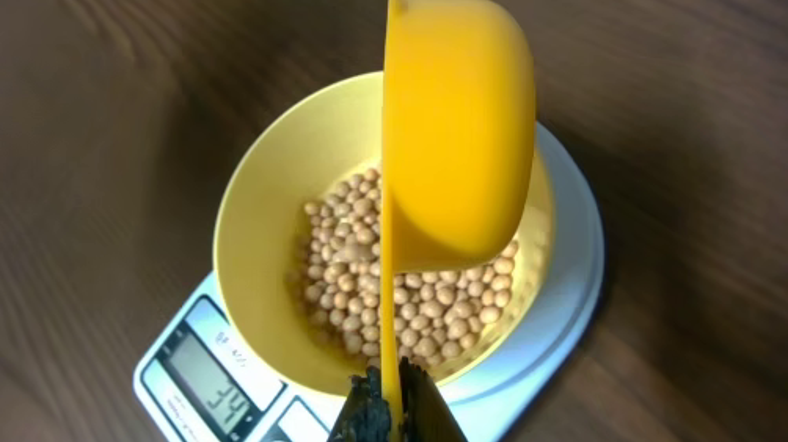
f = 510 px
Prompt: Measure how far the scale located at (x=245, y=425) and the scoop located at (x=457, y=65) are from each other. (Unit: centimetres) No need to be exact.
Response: Close to 19 centimetres.

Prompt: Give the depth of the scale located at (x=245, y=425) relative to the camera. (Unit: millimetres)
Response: Estimated at 227 millimetres.

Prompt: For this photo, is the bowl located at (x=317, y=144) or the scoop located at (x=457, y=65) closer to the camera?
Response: The scoop is nearer.

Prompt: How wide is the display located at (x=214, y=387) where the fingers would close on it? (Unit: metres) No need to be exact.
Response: My estimate is 0.02 metres.

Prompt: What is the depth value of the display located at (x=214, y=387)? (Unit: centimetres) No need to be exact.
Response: It's 24 centimetres away.

